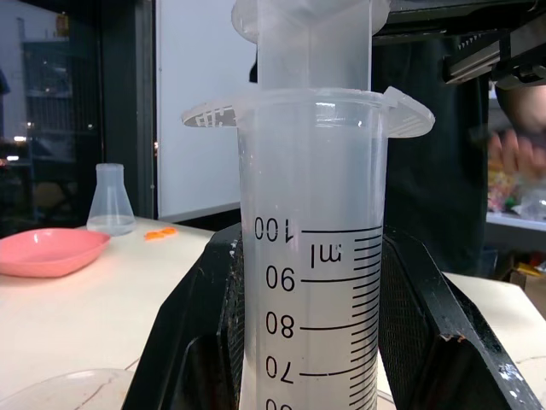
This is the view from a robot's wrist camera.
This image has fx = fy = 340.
point-to-point distance the point at (x=368, y=358)–the point at (x=264, y=30) (meters): 0.080
the point at (x=316, y=225) depth from viewpoint (meters): 0.070
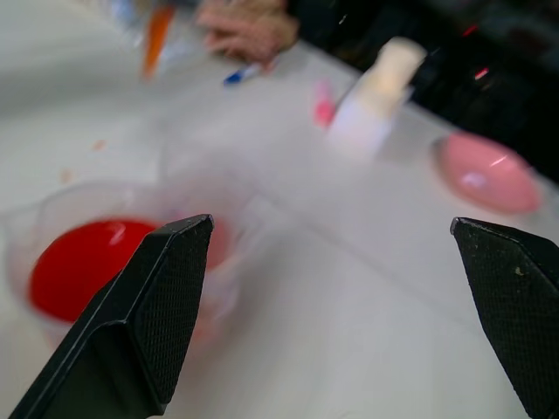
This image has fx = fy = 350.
point-to-point distance the blue pen seen at (x=238, y=75)–the point at (x=153, y=375) (meters): 0.499
the blue pen seen at (x=238, y=75) depth from viewpoint (meters): 0.508
